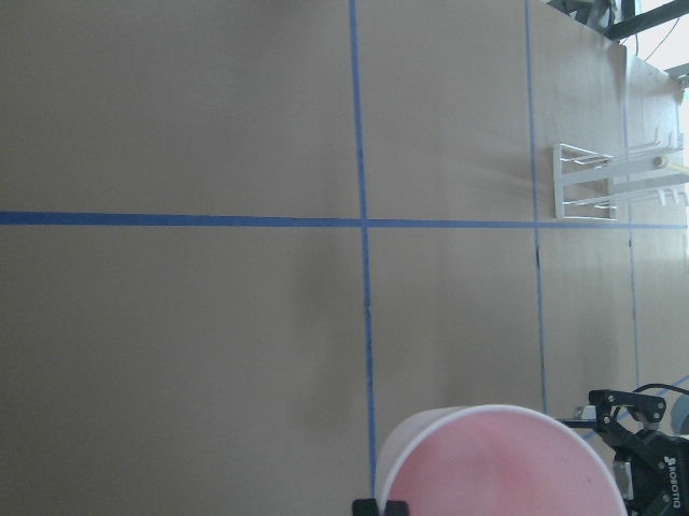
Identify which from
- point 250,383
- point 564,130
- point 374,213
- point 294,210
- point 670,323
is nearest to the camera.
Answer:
point 250,383

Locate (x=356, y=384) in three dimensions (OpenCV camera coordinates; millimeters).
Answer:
(14, 143, 581)

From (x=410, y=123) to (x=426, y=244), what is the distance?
6.37 inches

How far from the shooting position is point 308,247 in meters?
0.545

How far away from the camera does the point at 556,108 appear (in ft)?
2.984

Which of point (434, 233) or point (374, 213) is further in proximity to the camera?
point (434, 233)

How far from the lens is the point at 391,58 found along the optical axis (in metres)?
0.639

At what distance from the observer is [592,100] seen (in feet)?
3.308

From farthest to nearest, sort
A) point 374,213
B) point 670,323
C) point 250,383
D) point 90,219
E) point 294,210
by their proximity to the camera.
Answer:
1. point 670,323
2. point 374,213
3. point 294,210
4. point 250,383
5. point 90,219

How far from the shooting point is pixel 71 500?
0.389 meters

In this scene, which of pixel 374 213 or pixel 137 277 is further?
pixel 374 213

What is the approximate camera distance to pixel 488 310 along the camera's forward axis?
752 mm

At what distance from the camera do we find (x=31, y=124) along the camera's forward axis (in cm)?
38.2

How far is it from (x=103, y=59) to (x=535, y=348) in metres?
0.737

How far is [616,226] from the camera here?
3.476ft

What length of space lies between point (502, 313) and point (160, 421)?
532mm

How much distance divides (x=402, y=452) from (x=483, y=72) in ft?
2.291

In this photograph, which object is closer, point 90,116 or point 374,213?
point 90,116

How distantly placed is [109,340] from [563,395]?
0.771 m

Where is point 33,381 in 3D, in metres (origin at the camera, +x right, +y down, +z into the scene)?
(-0.235, 0.091, 0.377)

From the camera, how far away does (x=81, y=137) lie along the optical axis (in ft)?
1.328

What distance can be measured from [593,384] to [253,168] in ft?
2.646

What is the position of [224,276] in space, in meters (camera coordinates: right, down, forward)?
(-0.116, 0.015, 0.480)
